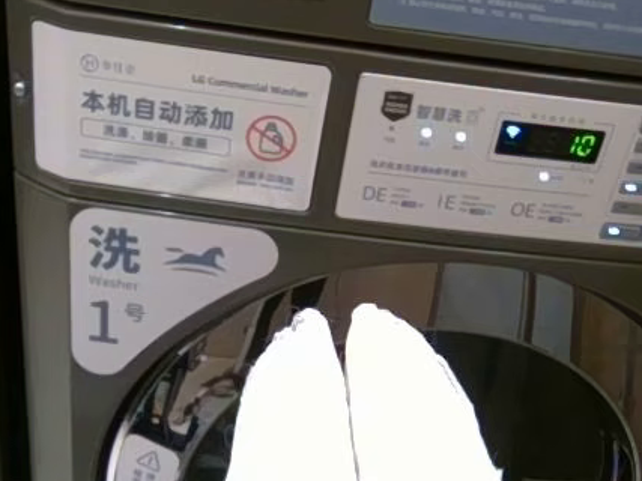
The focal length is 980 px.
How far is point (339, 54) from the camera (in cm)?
60.2
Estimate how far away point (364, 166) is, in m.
0.65
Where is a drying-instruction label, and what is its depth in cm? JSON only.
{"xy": [167, 119], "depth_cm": 63.6}
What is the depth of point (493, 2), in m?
0.58
